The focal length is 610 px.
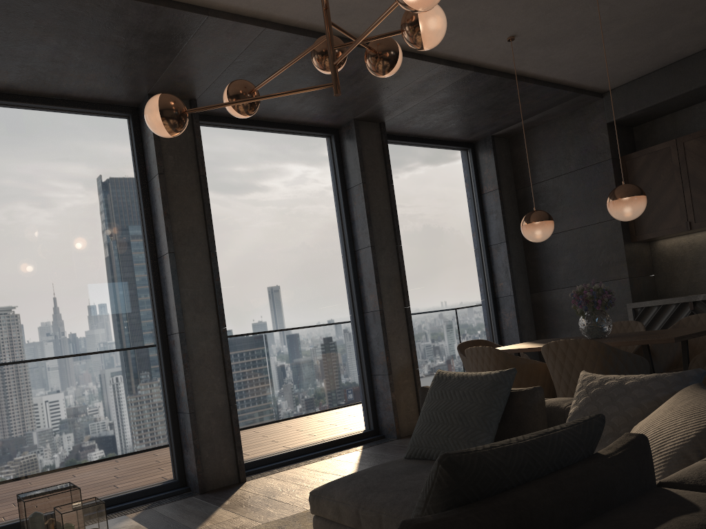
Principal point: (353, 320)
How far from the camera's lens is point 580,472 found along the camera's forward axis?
1.31 m

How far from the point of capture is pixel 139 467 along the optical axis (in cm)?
454

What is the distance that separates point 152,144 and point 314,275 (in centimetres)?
180

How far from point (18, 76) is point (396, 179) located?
350 centimetres

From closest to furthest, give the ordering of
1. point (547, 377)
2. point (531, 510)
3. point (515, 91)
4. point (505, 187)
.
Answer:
point (531, 510)
point (547, 377)
point (515, 91)
point (505, 187)

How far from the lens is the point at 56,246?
14.3 ft

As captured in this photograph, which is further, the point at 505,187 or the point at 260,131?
the point at 505,187

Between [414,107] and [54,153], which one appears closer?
[54,153]

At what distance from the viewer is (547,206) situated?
6.68m

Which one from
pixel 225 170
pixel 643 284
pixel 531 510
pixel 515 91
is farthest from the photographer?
pixel 643 284

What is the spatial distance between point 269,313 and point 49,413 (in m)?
1.89

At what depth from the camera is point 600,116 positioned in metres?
6.09

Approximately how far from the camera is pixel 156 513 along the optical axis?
4110mm

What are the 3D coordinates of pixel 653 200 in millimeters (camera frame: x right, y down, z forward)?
(2906, -1155, 5880)

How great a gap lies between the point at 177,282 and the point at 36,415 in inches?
52.3

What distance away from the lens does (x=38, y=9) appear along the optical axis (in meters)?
3.32

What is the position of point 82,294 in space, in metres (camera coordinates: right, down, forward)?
(-1.97, -0.19, 4.42)

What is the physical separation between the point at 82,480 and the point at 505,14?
4.39 m

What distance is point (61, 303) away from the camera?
433cm

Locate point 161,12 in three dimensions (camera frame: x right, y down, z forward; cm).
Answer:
(-110, -177, 350)

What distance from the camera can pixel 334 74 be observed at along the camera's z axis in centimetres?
260

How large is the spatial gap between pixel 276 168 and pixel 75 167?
170 cm

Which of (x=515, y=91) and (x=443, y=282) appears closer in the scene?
(x=515, y=91)
